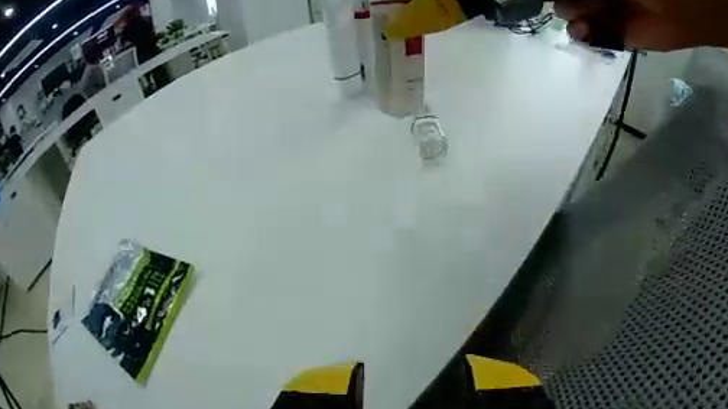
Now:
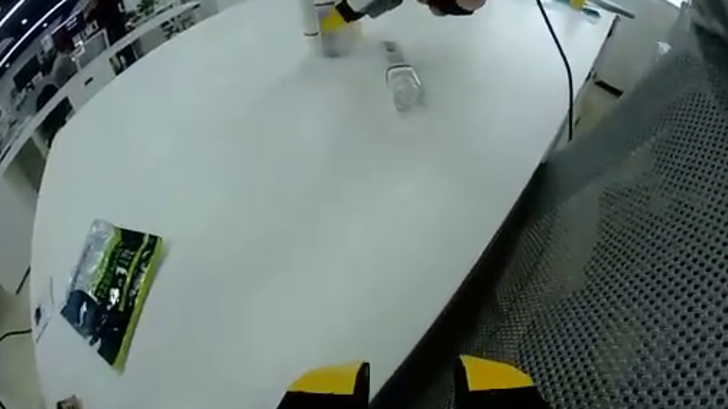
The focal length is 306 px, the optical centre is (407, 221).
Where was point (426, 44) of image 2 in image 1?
[451, 91]
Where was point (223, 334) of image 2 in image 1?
[249, 361]
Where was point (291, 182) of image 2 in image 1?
[320, 225]
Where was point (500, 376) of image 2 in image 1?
on the gripper
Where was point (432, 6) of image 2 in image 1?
moved
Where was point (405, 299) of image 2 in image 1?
[424, 341]
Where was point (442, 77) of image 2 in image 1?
[466, 126]
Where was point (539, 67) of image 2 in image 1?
[558, 115]
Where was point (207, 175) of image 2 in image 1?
[238, 210]
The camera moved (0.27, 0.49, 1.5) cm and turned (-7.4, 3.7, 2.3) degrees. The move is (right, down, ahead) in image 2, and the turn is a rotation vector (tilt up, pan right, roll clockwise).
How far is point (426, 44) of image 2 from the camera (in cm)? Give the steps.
In image 1: (451, 91)
Lens distortion: too large to triangulate
Depth ≈ 38.1 cm
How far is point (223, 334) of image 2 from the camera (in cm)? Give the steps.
In image 1: (249, 361)
Lens distortion: too large to triangulate
Depth ≈ 15.4 cm
